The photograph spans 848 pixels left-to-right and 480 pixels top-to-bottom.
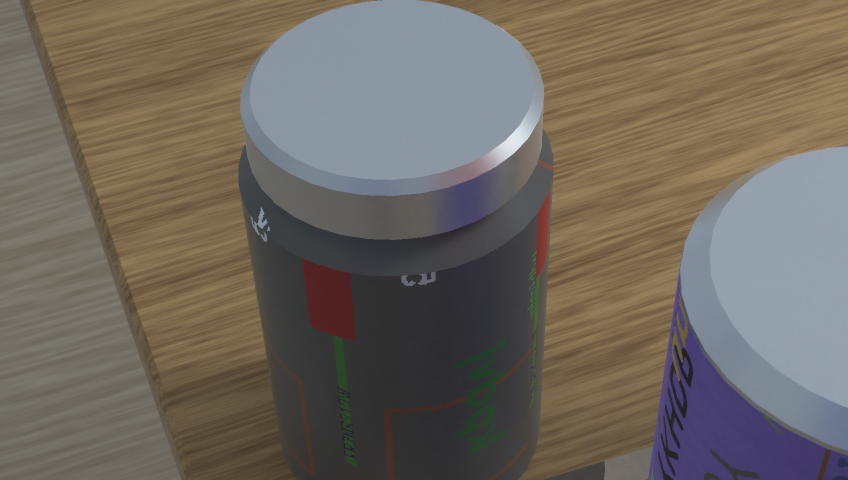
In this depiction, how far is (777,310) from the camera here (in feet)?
0.686

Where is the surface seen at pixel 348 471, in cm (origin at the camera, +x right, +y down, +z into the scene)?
(-1.6, 5.0, 30.9)

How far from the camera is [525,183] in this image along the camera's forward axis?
0.267 metres

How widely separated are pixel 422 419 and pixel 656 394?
3.33 inches

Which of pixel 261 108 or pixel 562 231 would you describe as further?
pixel 562 231

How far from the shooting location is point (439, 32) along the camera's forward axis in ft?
0.917

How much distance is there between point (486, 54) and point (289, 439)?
102 millimetres

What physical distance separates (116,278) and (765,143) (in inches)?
7.58

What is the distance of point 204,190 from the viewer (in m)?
0.410

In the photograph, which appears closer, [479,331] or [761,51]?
[479,331]

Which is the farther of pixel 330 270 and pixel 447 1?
pixel 447 1

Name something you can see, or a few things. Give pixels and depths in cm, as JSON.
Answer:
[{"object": "jar", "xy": [400, 242], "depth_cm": 26.1}]

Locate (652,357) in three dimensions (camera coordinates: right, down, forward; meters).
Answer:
(0.058, 0.030, 0.362)

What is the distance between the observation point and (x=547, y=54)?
1.479 ft

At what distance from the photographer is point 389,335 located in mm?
273

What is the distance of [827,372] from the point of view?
0.658ft

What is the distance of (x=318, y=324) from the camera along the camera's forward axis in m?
0.276

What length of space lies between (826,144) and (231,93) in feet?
0.593
